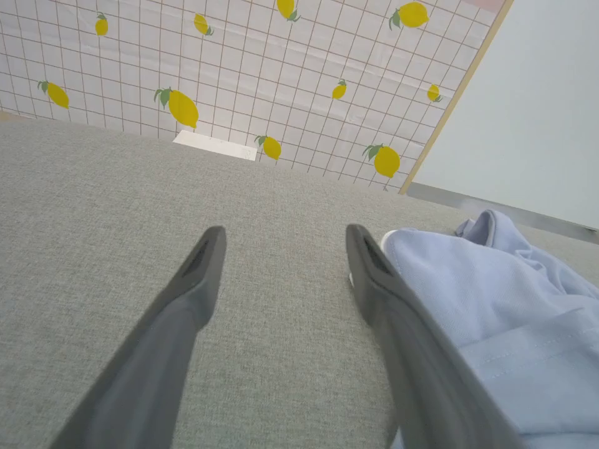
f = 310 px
sensor-to-spot at pixel (x=324, y=324) distance (m) = 0.202
the spot at pixel (x=569, y=424) depth estimate (m) = 0.142
front-most of the spot at pixel (x=369, y=87), the spot at pixel (x=79, y=179) = spot at pixel (x=79, y=179)
distance between the spot at pixel (x=228, y=395) and the spot at pixel (x=134, y=241) (m) = 0.122
camera range to the spot at pixel (x=228, y=395) (m) = 0.153
farther from camera (the spot at pixel (x=551, y=158) vs the spot at pixel (x=134, y=241)) = spot at pixel (x=551, y=158)
distance between the spot at pixel (x=551, y=158) and the spot at pixel (x=324, y=324) (m) = 1.311
spatial distance the spot at pixel (x=369, y=87) to the spot at pixel (x=79, y=179) (m) = 0.710
